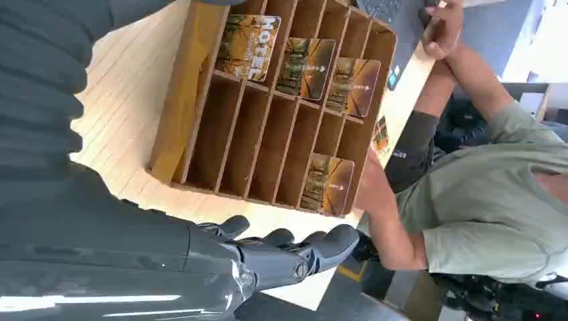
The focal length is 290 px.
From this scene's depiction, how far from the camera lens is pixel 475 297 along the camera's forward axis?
149.1cm

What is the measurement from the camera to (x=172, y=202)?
0.309m

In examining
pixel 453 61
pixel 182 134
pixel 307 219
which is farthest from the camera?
pixel 453 61

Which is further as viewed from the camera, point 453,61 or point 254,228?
point 453,61

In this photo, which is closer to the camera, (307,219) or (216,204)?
(216,204)

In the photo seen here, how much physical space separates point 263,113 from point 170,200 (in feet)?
0.472

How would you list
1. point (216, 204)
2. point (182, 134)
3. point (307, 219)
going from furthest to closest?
point (307, 219) > point (216, 204) > point (182, 134)

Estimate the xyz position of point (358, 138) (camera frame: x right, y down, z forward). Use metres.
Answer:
(0.075, -0.025, 0.292)

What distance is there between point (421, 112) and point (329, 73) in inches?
26.15

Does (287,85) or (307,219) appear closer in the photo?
(287,85)

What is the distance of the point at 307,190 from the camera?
283mm

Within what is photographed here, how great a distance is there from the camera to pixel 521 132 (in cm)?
81.6

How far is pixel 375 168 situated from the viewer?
20.87 inches

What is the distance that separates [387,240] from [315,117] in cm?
45.7

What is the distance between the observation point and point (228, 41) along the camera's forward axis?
0.806 ft

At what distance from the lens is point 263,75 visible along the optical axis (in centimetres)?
23.4

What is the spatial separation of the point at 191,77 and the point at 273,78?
0.229ft

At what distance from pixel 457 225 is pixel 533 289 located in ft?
3.434

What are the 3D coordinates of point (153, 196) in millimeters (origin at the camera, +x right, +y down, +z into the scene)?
(-133, 34, 293)

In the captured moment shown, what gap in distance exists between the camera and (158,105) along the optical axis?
0.919 ft

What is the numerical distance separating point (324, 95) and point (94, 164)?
21.3 cm

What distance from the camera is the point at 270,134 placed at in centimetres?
27.3

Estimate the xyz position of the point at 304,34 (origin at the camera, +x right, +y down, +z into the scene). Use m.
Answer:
(0.018, -0.119, 0.268)
